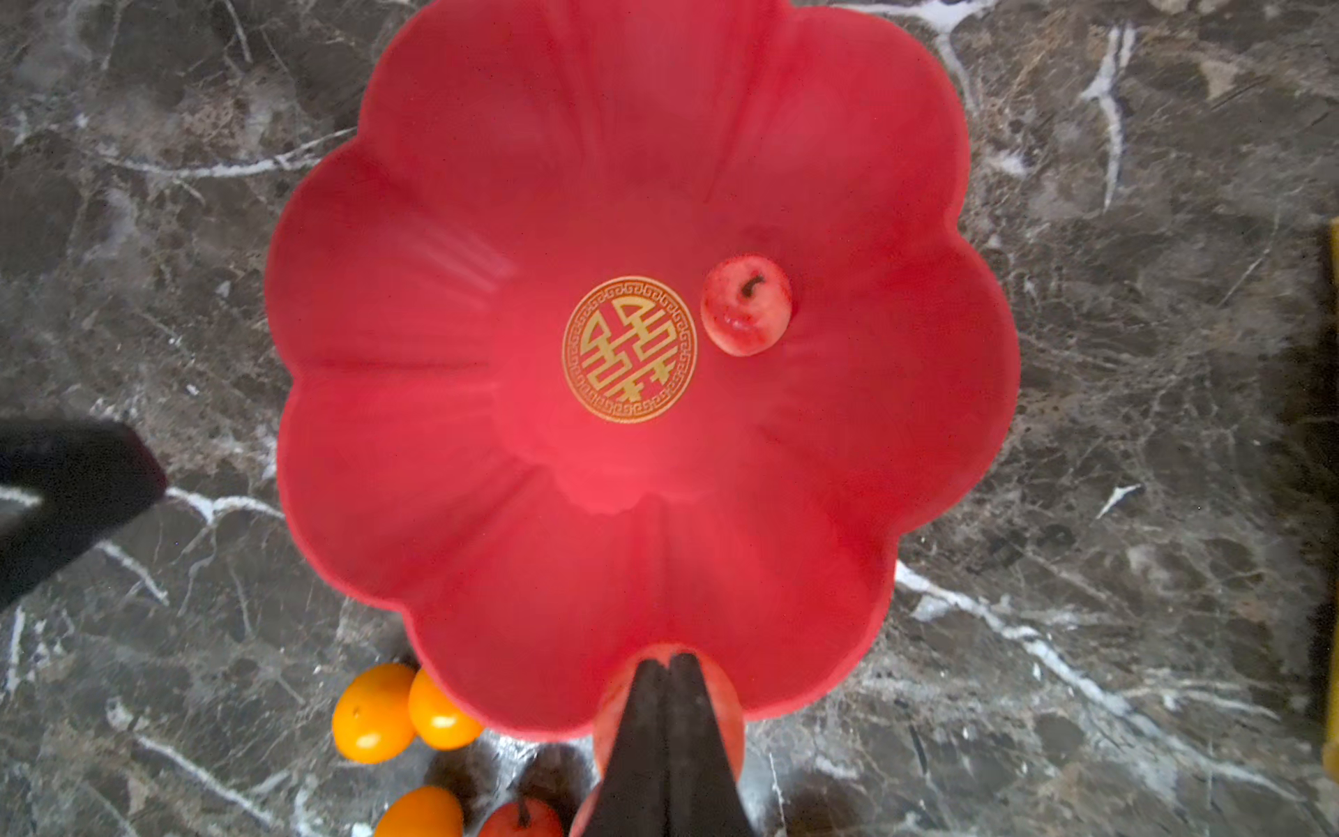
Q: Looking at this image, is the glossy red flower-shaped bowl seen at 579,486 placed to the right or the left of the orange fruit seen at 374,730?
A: Right
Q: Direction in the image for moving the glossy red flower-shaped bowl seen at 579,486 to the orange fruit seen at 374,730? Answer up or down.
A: Down
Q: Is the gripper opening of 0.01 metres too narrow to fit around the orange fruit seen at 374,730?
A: Yes
